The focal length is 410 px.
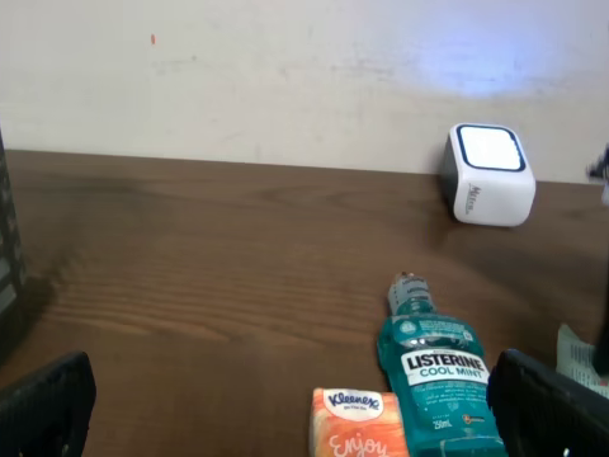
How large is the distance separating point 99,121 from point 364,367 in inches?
19.39

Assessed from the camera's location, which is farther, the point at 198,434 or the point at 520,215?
the point at 520,215

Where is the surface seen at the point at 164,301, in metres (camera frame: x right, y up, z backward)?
(-0.119, -0.062, -0.344)

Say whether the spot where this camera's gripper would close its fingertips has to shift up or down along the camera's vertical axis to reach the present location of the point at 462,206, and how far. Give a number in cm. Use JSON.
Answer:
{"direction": "up", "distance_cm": 5.9}

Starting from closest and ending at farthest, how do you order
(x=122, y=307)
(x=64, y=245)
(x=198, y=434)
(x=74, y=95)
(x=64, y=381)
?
(x=64, y=381), (x=198, y=434), (x=122, y=307), (x=64, y=245), (x=74, y=95)

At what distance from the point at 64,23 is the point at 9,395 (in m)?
0.581

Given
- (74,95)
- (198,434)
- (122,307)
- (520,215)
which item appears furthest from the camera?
(74,95)

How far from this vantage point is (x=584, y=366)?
0.274m

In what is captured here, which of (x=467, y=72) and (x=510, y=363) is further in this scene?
(x=467, y=72)

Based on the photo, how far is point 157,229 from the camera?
43.5 centimetres

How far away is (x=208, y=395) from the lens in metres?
0.272

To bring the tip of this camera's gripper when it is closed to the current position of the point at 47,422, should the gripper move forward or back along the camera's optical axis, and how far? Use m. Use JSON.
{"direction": "back", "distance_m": 0.020}

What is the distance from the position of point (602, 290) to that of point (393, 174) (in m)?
0.283

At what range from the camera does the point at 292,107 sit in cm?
55.3

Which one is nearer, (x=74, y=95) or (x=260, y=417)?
(x=260, y=417)

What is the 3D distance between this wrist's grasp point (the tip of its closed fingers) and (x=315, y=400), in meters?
0.166

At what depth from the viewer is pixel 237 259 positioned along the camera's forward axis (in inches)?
15.76

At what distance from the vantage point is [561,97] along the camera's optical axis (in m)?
0.543

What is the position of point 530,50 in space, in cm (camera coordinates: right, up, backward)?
(27.9, 22.0, -51.6)

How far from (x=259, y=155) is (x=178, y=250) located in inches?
9.08

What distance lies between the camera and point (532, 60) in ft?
1.711

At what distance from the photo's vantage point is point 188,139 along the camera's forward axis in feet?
1.894

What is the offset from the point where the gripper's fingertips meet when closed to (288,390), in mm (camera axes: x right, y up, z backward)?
(-6, -77, -186)

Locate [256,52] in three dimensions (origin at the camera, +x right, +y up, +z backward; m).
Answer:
(-0.061, 0.223, -0.519)

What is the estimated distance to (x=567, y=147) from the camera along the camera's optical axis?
1.894 ft

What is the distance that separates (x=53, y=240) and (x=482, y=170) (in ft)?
1.518

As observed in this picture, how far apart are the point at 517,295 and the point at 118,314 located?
0.353 meters
